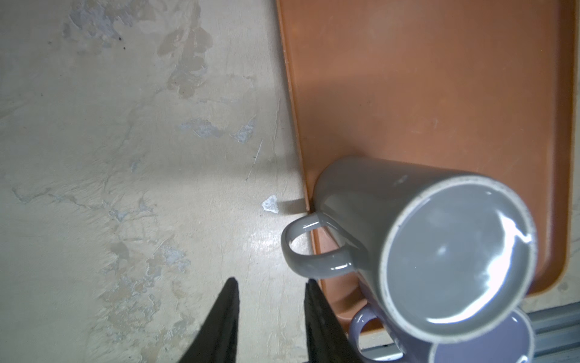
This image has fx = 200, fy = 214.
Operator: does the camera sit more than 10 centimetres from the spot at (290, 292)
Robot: yes
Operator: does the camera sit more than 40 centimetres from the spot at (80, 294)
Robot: no
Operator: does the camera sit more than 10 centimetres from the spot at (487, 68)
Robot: yes
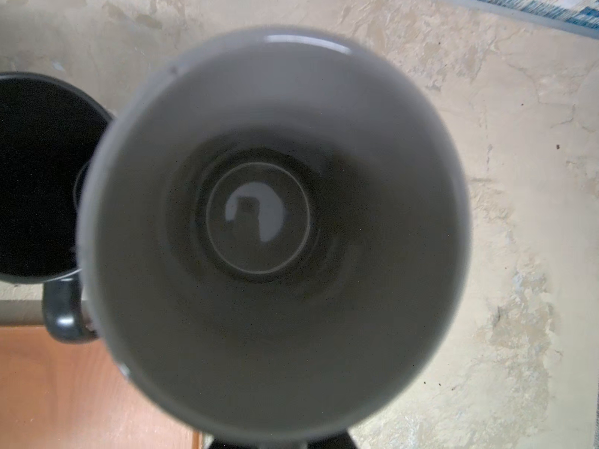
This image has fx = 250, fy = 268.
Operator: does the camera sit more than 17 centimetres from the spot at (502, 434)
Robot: yes
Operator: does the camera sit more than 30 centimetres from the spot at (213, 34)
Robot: no
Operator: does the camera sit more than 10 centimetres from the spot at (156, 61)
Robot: yes
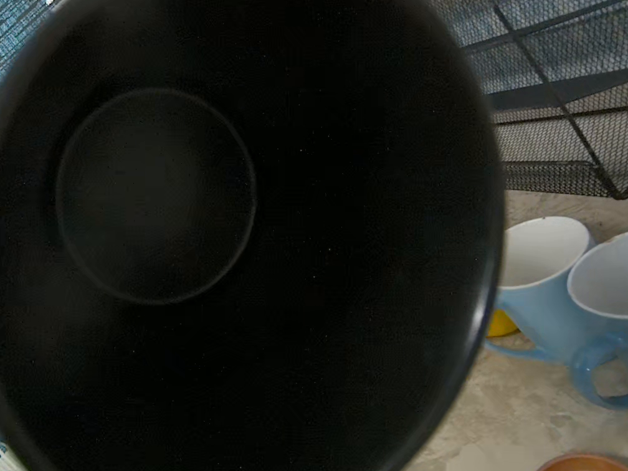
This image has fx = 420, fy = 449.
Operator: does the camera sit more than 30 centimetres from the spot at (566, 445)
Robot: yes
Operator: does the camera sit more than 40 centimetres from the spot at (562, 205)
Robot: yes
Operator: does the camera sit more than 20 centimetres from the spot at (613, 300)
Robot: yes
